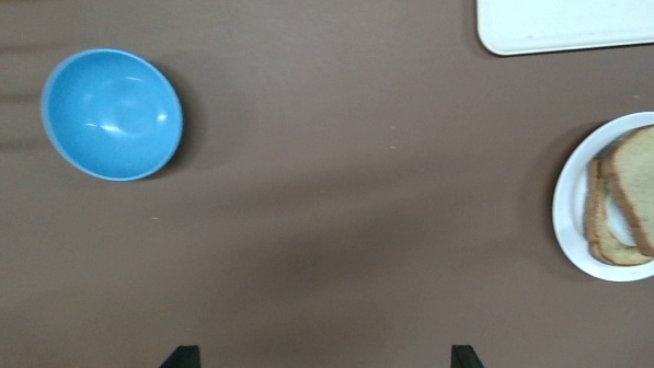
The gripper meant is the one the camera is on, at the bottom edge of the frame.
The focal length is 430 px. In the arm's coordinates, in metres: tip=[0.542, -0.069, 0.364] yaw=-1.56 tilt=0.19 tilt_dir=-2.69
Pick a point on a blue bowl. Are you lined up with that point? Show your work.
Blue bowl: at (111, 107)
Spot straight below the gripper: (320, 168)
Gap right in the picture: about -0.232 m
Gap up in the picture: about 0.080 m
Picture right, in the arm's axes = (cos(yaw), sin(yaw)) = (cos(-1.56), sin(-1.56)) = (0.011, -1.000)
Picture up, in the arm's axes = (-sin(yaw), cos(yaw)) = (1.000, 0.011)
Move = gap right * picture right + gap up * picture up = -0.232 * (0.011, -1.000) + 0.080 * (1.000, 0.011) = (0.077, 0.233) m
Goal = tip + move = (0.542, -0.069) + (0.077, 0.233) = (0.619, 0.164) m
Length of the move = sqrt(0.077^2 + 0.233^2) = 0.245 m
Lined up (within 0.02 m)? 0.245 >= 0.02, so no
